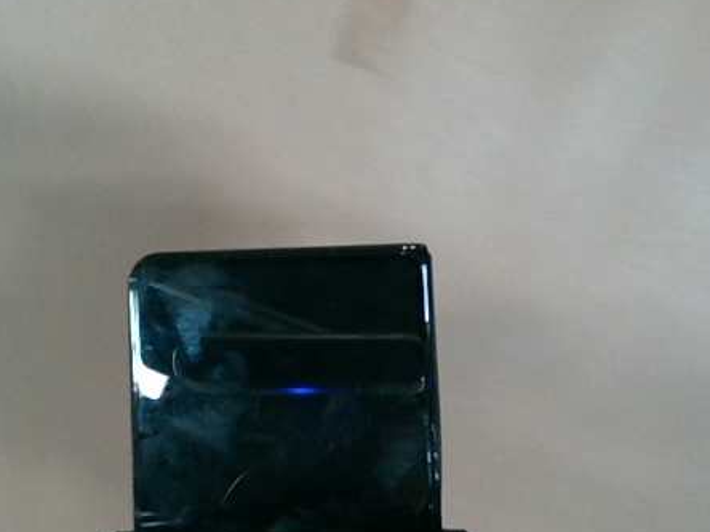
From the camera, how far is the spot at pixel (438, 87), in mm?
Its depth is about 237 mm.
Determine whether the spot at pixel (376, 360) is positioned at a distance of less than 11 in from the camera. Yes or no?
yes
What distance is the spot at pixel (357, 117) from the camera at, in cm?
Its depth is about 23.6 cm.
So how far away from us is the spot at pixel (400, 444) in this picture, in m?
The spot at pixel (400, 444) sits about 0.139 m away.
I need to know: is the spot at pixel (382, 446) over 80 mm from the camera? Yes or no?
yes
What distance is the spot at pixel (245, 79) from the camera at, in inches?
Estimated at 9.0 in.
